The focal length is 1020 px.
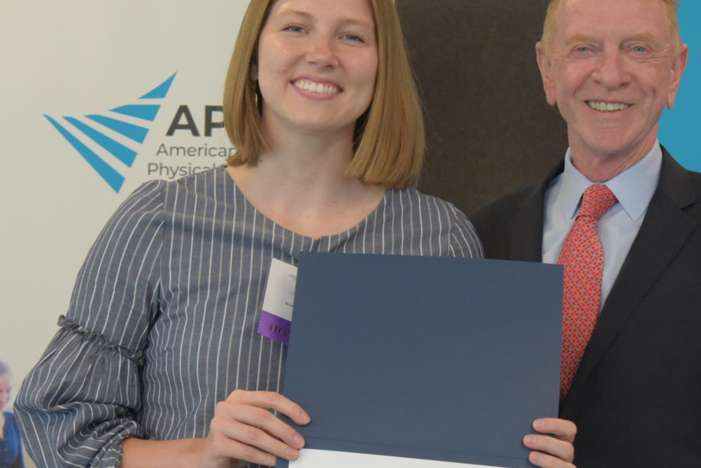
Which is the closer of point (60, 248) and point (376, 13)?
point (376, 13)

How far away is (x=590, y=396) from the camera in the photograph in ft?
5.80

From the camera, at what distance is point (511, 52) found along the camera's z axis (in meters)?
3.95

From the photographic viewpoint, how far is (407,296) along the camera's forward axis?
1.50 meters

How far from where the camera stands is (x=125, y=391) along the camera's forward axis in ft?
5.41

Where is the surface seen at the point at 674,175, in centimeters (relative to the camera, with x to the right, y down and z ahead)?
(63, -11, 197)

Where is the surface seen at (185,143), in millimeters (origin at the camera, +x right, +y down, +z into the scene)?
(-594, -327, 3709)

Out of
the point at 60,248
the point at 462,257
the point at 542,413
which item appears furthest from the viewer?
the point at 60,248

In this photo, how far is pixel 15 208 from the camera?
3709 mm

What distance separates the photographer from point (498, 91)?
394 cm

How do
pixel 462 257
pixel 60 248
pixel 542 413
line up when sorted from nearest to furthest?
pixel 542 413 < pixel 462 257 < pixel 60 248

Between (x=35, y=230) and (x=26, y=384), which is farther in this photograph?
(x=35, y=230)

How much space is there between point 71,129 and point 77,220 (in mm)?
326

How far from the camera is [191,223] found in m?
1.67

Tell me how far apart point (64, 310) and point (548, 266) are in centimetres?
253

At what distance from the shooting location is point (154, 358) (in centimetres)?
166

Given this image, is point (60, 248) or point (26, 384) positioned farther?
point (60, 248)

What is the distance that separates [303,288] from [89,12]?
2575 mm

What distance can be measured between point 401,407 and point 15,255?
8.43 feet

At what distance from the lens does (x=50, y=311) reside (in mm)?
3670

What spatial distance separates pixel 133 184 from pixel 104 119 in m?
0.26

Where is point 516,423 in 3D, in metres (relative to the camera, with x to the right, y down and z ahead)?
(0.24, 0.27, 1.45)

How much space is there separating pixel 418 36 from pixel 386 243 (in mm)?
2396
